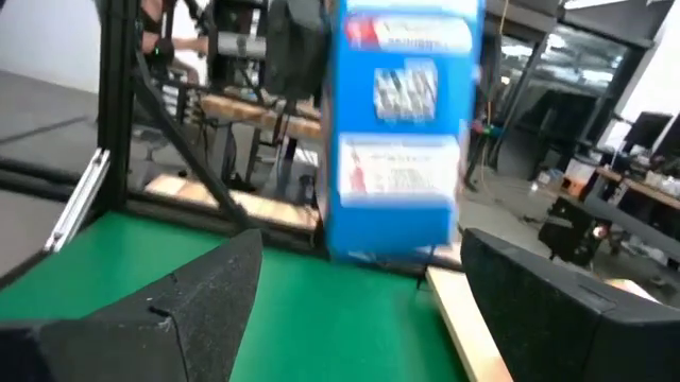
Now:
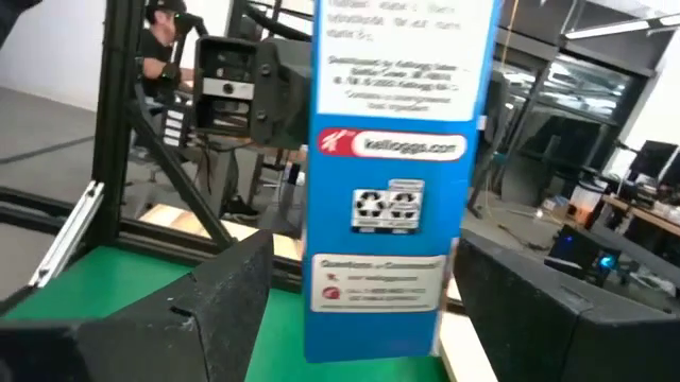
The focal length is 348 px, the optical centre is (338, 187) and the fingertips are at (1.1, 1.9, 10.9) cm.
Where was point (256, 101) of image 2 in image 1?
[269, 57]
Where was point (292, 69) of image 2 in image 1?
[302, 24]
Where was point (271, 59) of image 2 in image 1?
[283, 15]
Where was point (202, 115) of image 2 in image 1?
[217, 73]
